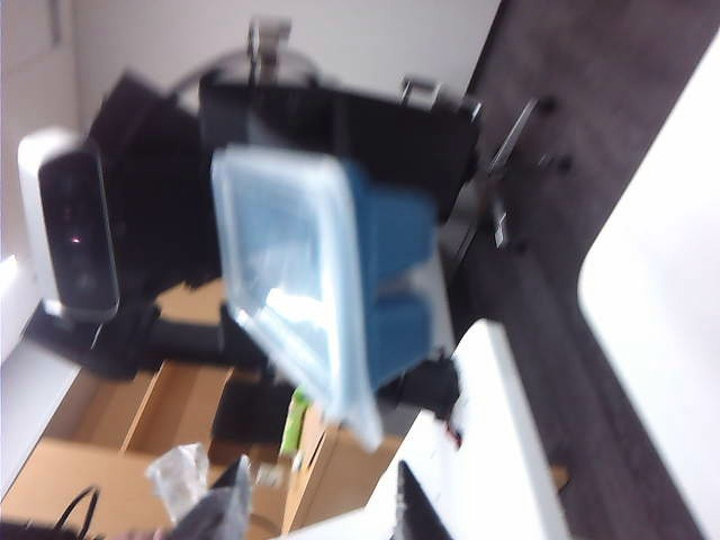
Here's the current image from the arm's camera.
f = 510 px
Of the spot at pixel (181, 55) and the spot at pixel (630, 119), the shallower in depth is the spot at pixel (630, 119).
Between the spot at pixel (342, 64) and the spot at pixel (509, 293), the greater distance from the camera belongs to the spot at pixel (342, 64).
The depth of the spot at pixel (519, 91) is 9 ft.
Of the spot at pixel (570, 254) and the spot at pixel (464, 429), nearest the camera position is the spot at pixel (464, 429).
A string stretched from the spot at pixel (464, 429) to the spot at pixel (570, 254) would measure 5 ft.
